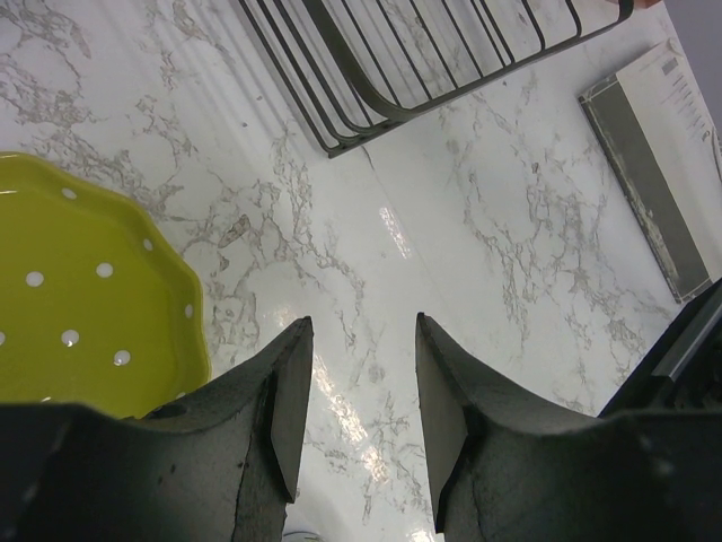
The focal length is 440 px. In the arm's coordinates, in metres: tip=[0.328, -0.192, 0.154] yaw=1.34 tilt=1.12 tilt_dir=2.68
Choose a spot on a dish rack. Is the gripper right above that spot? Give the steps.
Dish rack: at (422, 44)
Spot straight below the gripper: (266, 341)
Gap right in the image ≈ 0.118 m
Gap up in the image ≈ 0.245 m
Image right, in the arm's axes = (cos(yaw), sin(yaw)) = (cos(1.34), sin(1.34)) = (0.229, 0.973)
Image up, in the arm's axes = (-sin(yaw), cos(yaw)) = (-0.973, 0.229)
Move = gap right * image right + gap up * image up = 0.118 * (0.229, 0.973) + 0.245 * (-0.973, 0.229) = (-0.211, 0.171) m
Goal = tip + move = (0.328, -0.192) + (-0.211, 0.171) = (0.117, -0.021) m
Length of the move = sqrt((-0.211)^2 + 0.171^2) = 0.272 m
Lined up (within 0.02 m)? 0.272 >= 0.02, so no
